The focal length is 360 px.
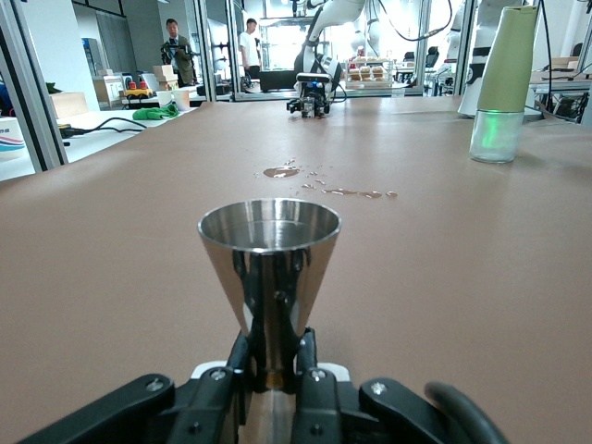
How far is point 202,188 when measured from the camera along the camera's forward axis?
1.767 feet

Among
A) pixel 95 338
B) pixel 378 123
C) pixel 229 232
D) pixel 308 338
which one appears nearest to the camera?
pixel 229 232

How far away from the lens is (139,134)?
3.297 feet

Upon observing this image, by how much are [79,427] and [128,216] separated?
1.274 feet

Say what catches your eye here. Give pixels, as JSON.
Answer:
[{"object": "steel cone-shaped cup", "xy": [269, 250]}]

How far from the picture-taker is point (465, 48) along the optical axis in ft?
5.159

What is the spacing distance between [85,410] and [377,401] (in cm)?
8.3

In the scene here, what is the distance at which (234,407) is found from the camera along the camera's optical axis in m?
0.118

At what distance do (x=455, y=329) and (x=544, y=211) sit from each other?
0.871 ft

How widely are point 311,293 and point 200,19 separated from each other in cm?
177.1

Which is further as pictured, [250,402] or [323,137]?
[323,137]

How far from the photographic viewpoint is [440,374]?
0.206 m

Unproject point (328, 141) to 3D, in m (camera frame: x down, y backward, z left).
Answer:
(-0.191, -0.816, -0.068)

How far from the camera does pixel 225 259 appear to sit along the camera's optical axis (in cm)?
10.5

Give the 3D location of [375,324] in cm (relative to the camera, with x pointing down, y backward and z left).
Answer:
(6.8, -24.8, -5.3)

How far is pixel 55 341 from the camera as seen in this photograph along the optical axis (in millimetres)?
242

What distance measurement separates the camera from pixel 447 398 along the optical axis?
11.0 cm

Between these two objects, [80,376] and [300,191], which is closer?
[80,376]
